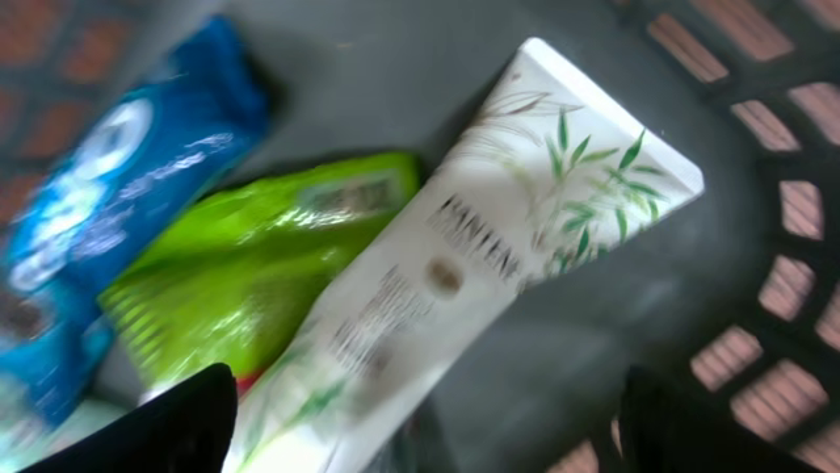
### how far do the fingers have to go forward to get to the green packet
64 mm.

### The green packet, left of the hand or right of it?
Left.

